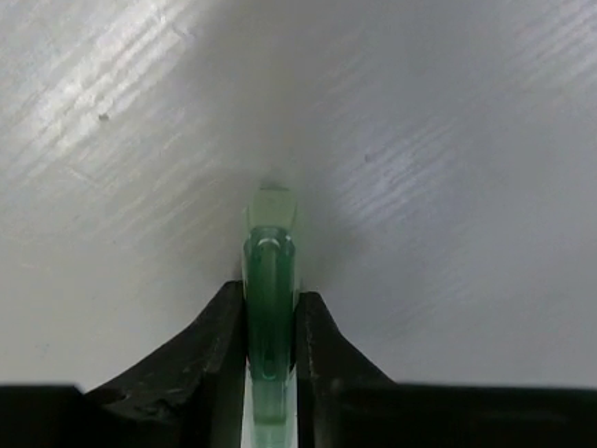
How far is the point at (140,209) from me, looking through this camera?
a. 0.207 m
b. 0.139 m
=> b
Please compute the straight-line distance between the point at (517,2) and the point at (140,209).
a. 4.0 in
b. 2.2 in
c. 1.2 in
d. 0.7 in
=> a
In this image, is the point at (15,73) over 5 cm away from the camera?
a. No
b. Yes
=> b
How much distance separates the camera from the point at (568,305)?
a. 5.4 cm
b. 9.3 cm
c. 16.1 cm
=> c
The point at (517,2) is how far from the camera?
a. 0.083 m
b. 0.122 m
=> b
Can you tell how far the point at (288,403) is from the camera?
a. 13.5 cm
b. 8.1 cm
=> a
